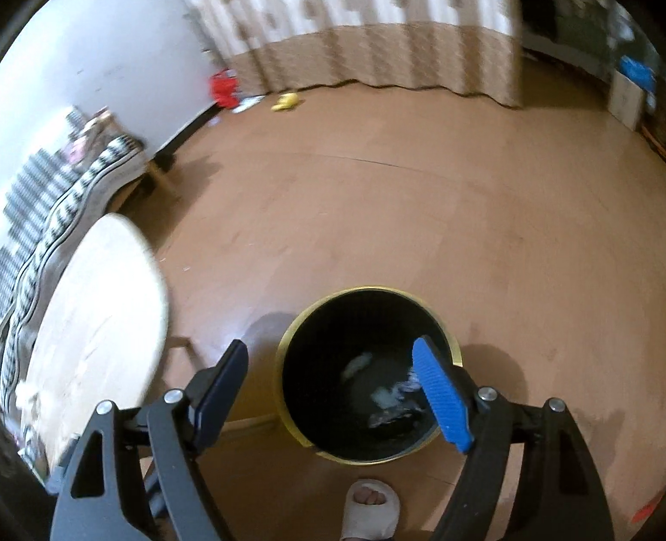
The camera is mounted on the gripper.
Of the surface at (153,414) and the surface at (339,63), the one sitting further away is the surface at (339,63).
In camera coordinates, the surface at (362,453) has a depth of 30.8 cm.
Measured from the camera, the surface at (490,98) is 99.6 cm away.
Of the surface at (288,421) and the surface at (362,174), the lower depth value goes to the surface at (288,421).
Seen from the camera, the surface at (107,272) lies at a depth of 27.7 cm.
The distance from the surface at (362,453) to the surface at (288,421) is 12.0 cm.
